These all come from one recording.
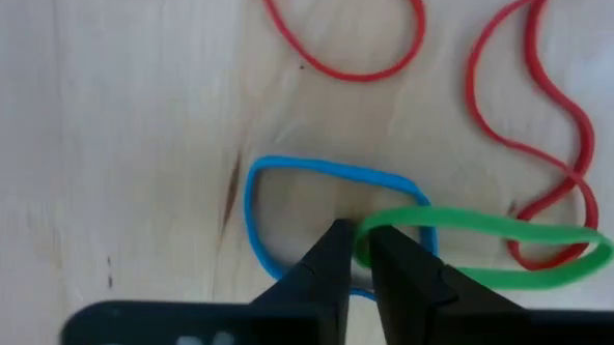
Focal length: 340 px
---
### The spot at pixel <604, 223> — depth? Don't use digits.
Nine centimetres.

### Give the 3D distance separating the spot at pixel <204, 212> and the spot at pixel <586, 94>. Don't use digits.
Ten centimetres.

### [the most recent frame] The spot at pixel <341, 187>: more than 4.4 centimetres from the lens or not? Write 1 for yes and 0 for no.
1

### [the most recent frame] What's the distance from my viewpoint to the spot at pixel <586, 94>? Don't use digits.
Eight centimetres.

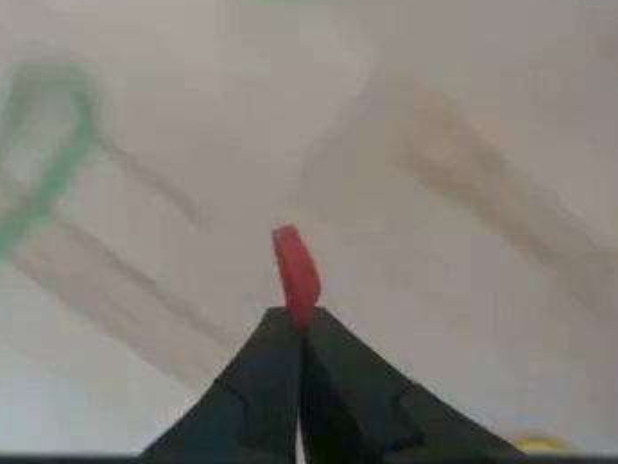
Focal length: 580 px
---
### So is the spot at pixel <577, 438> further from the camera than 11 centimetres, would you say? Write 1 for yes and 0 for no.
1

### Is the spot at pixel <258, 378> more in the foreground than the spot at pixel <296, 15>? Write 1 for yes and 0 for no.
1

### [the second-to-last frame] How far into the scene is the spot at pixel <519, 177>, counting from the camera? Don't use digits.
Nine centimetres.

